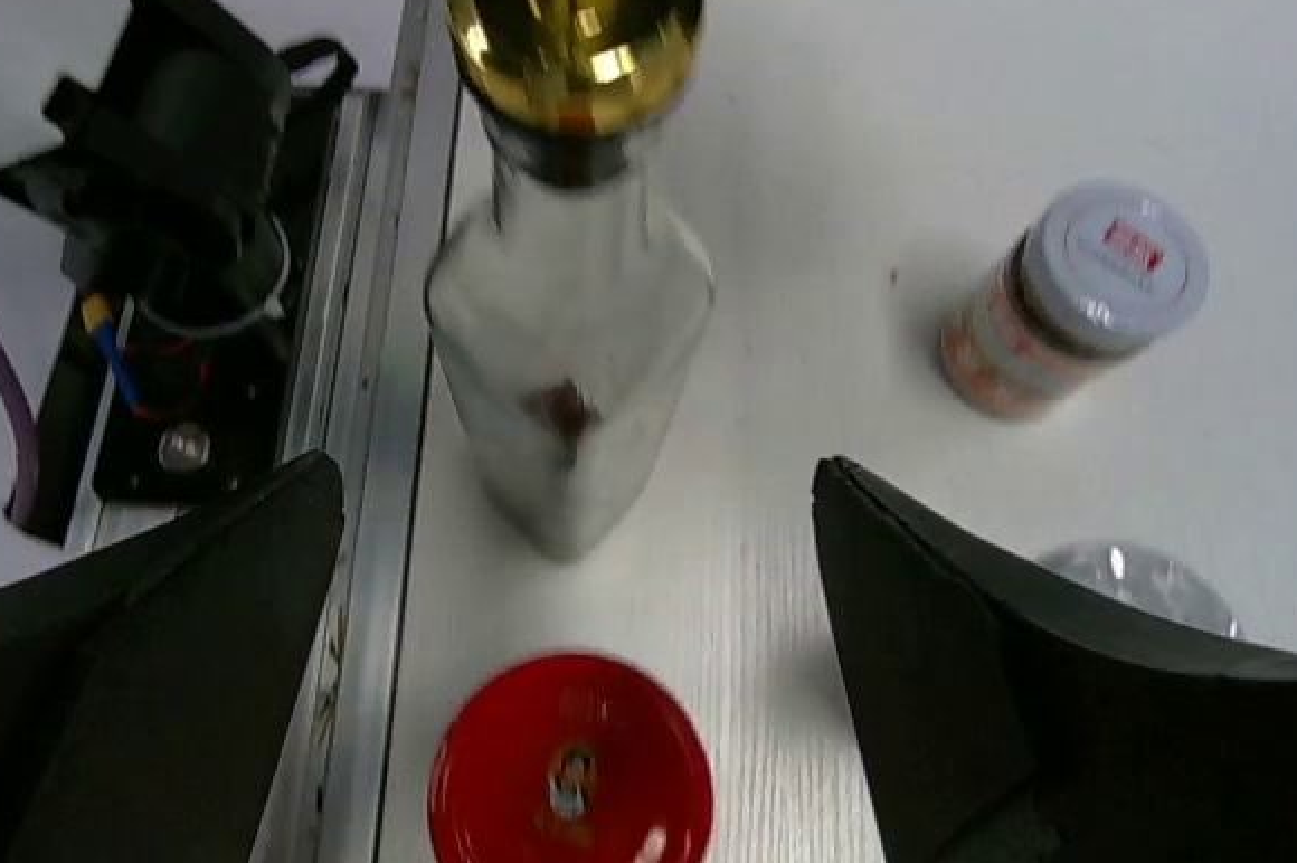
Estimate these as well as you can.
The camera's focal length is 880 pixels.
(1) Teleop here, how wide is the metal-lidded jar at (1108,276) so I can set the jaws (inches)? A rough figure will do.
Solution: 2
(2) The gold-topped bottle at (571,287) and the metal-lidded jar at (1108,276): which is further from the camera?
Solution: metal-lidded jar
(3) How long is the metal-lidded jar at (1108,276), as best you can tell (inches)? A rough figure will do.
Solution: 4
